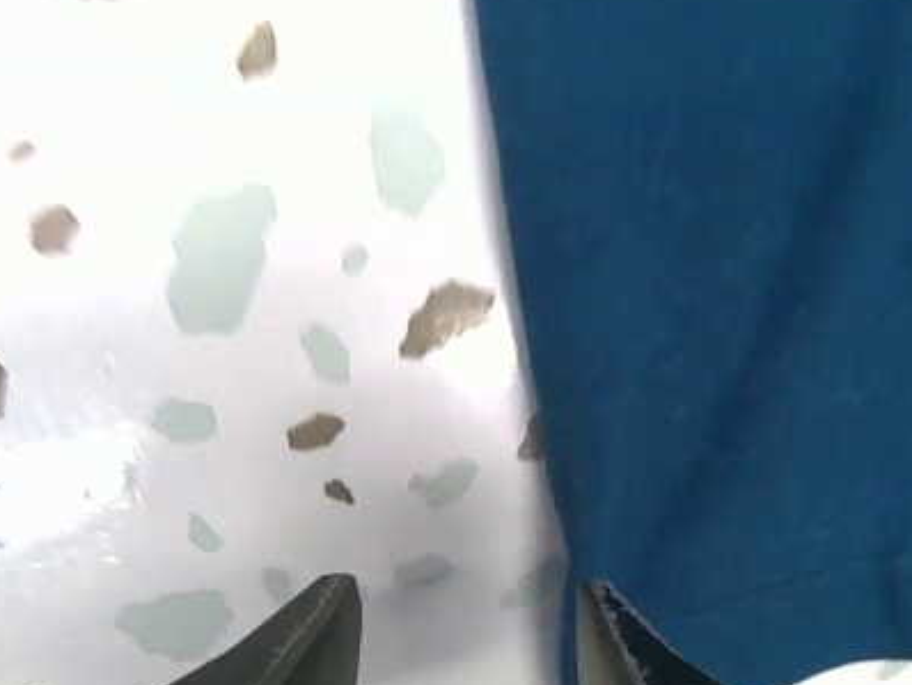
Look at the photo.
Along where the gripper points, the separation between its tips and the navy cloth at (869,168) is 7.0 cm.
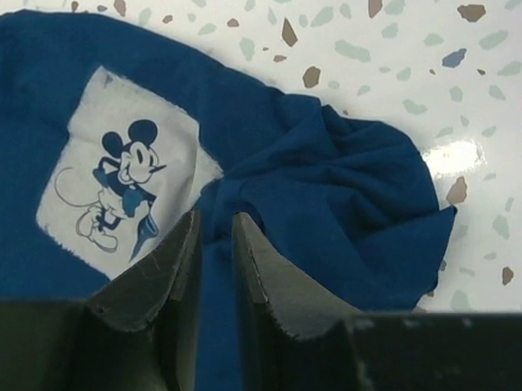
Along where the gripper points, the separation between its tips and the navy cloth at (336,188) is 12.9 cm.
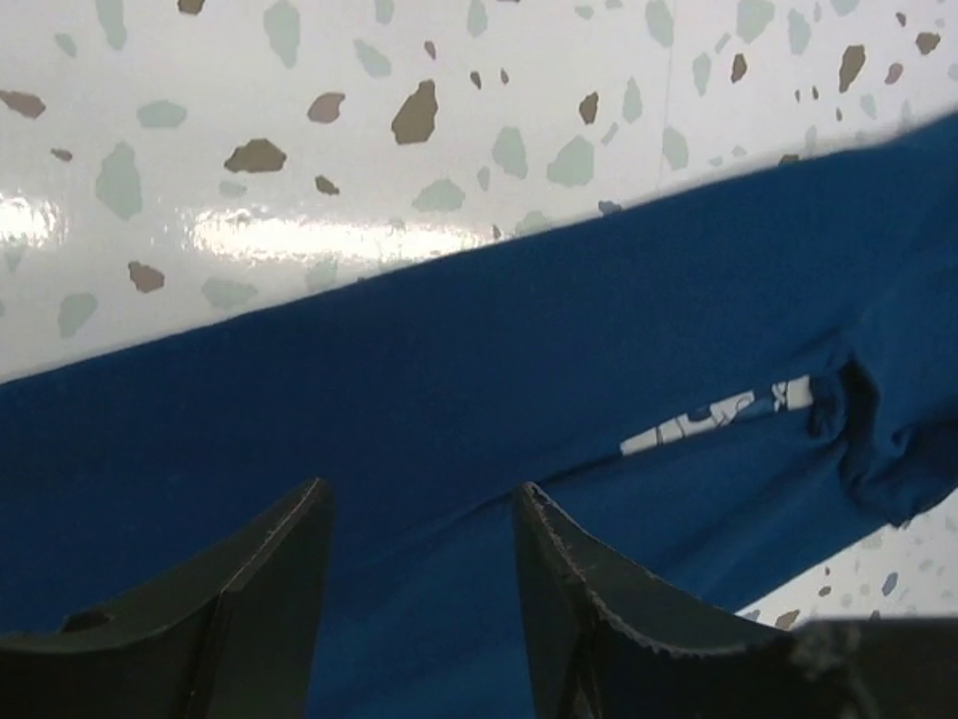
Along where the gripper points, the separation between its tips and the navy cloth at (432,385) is 7.6 cm.
